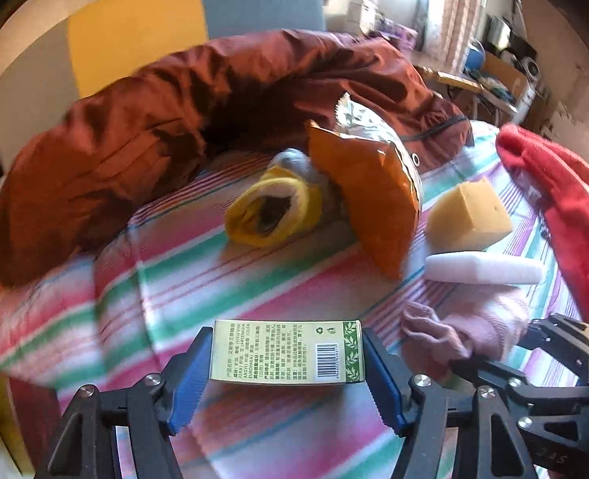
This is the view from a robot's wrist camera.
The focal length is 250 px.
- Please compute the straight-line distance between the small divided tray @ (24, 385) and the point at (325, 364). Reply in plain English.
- I can't see the small divided tray here.
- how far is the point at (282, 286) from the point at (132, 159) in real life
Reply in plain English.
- About 14.0 cm apart.
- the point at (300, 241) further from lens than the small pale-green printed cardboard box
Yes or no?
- Yes.
